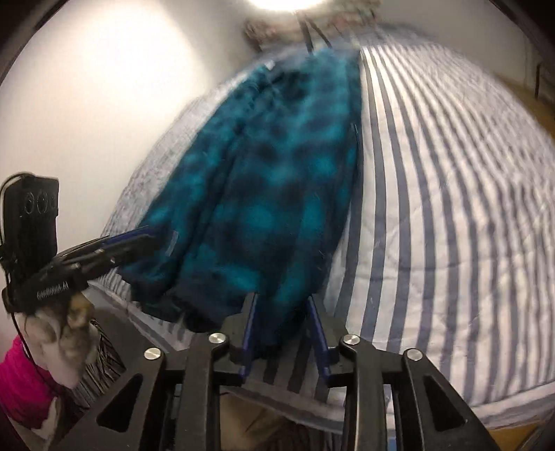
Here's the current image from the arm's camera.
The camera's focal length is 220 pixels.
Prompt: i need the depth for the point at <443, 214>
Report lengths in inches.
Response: 5.7

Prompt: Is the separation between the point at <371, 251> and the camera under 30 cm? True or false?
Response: True.

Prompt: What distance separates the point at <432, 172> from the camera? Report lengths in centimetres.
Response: 16.7

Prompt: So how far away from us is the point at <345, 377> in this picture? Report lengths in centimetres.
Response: 6.0

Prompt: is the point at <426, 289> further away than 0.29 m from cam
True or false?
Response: False.

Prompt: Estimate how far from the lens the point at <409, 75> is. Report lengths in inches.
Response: 10.4

